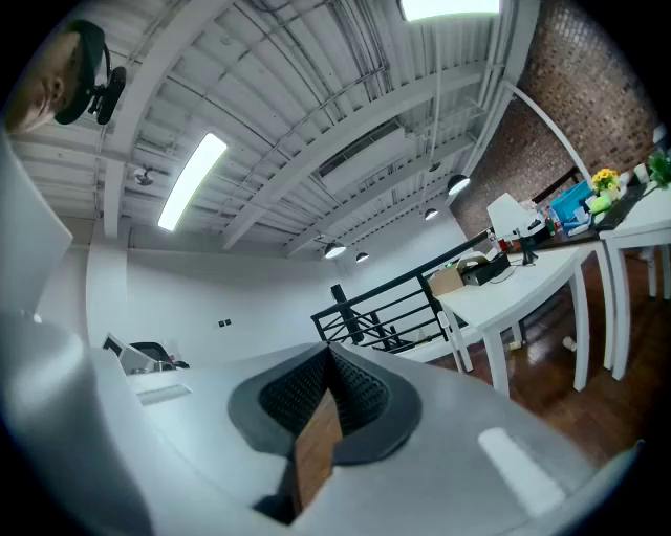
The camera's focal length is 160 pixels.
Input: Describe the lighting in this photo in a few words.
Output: Bright, from overhead ceiling lights.
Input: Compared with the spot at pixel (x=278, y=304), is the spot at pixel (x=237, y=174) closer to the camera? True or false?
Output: true
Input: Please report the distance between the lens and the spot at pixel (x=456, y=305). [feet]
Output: 2.2ft
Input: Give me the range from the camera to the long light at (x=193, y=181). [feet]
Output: 3.2ft
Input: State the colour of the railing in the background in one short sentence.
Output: The railing is black.
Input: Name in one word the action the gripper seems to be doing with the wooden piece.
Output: Holding
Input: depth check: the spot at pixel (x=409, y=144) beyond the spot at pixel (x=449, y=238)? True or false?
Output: false
